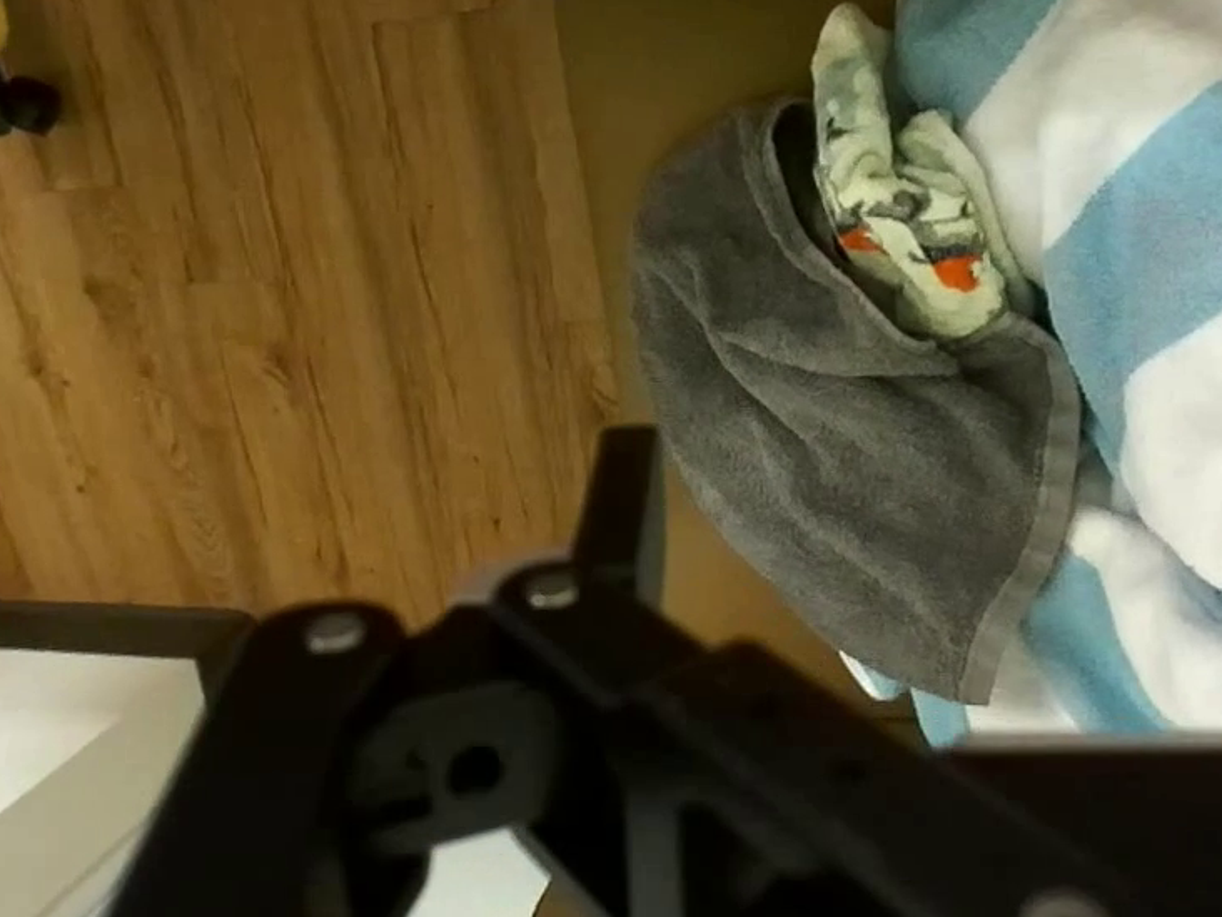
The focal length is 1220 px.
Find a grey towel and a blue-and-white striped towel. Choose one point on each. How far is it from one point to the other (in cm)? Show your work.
Grey towel: at (873, 445), depth ≈ 67.8 cm
Blue-and-white striped towel: at (1171, 39), depth ≈ 58.3 cm
Offset across the image ≈ 24.1 cm
Depth offset = 67.8 - 58.3 = 9.5 cm
Distance = √(offset across the image² + depth offset²) = √(24.1² + 9.5²) = 25.9 cm
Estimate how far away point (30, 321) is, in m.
1.598
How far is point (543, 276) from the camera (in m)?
1.376
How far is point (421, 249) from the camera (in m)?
1.408
